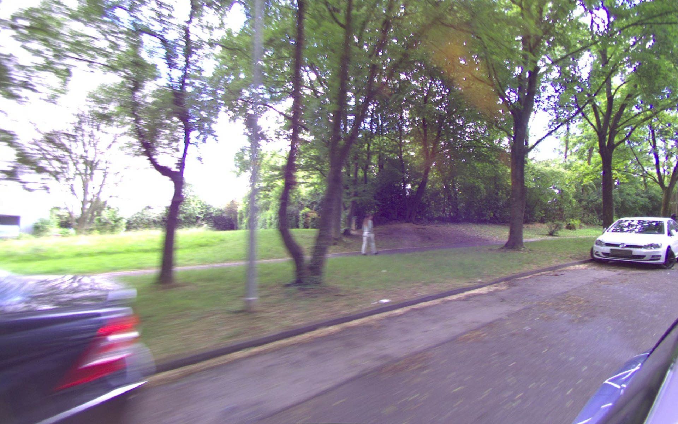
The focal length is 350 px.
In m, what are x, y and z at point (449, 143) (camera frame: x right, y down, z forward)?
(8.16, -4.37, 24.89)

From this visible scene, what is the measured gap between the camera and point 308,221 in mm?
25998

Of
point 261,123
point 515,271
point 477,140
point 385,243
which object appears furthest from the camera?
point 477,140

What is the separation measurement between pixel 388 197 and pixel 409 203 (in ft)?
11.4

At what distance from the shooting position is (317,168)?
76.1ft

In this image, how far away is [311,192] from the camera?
96.1 feet

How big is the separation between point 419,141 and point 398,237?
438 inches

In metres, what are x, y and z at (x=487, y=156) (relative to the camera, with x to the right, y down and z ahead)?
(10.63, -3.44, 24.34)

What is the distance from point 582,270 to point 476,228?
53.2ft

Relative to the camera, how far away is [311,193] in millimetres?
29381

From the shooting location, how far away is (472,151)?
92.8ft

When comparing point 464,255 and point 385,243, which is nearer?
point 464,255

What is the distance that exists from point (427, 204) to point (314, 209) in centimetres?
889

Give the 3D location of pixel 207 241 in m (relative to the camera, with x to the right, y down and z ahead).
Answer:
(-5.28, 1.34, 14.52)

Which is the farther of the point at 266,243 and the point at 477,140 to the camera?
the point at 477,140

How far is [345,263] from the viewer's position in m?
9.53

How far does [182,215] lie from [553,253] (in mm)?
11661

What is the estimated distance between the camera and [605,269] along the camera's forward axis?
951cm

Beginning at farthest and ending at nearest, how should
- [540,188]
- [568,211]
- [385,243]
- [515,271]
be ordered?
[568,211], [540,188], [385,243], [515,271]

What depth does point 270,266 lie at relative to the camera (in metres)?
9.11

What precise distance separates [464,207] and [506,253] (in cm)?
1706

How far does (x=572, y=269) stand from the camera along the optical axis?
31.2ft

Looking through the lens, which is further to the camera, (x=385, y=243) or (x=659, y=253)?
(x=385, y=243)
